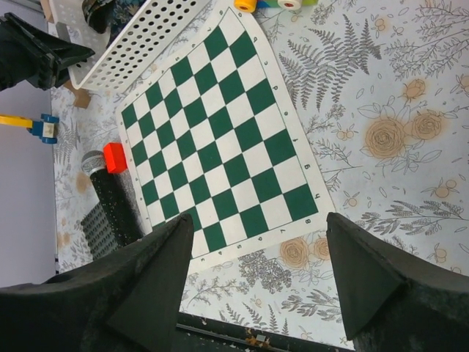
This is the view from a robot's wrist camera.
How far to go forward till I'm level with the chessboard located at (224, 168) in centimetres? Number only.

22.1

If I wanted my jaws lined up with the chessboard, how far would I slide sideways in centimetres? Number only. Use signs: + is right.

-5.1

